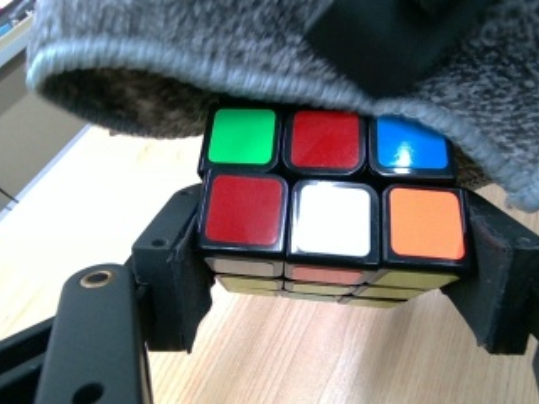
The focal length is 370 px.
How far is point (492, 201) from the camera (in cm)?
18.6
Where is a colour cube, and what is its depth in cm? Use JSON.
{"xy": [332, 217], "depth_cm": 7.8}
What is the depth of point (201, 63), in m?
0.09
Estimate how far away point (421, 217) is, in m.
0.08
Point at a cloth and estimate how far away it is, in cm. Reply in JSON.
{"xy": [529, 93], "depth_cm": 8.6}
